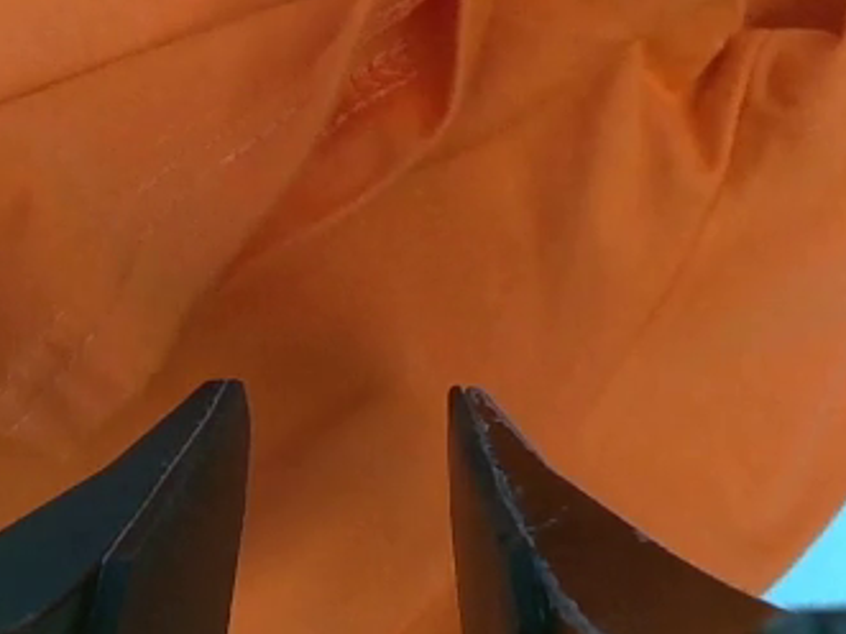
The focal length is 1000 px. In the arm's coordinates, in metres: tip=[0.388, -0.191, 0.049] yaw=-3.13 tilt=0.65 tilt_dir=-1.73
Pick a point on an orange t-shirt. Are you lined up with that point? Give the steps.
Orange t-shirt: pixel (635, 26)
Going straight down, the gripper lands at: (330, 345)
Offset right in the image ≈ 0.048 m
Offset up in the image ≈ 0.054 m
Image right, in the arm's axes = (cos(yaw), sin(yaw)) = (cos(-3.13), sin(-3.13)) = (-1.000, -0.012)
Image up, in the arm's axes = (-sin(yaw), cos(yaw)) = (0.012, -1.000)
Move = offset right × image right + offset up × image up = 0.048 × (-1.000, -0.012) + 0.054 × (0.012, -1.000) = (-0.047, -0.055) m
New position = tip + move = (0.388, -0.191) + (-0.047, -0.055) = (0.341, -0.246) m
Distance to move = √((-0.047)² + (-0.055)²) = 0.072 m
Lined up (within 0.02 m)? 0.072 ≥ 0.02, so no
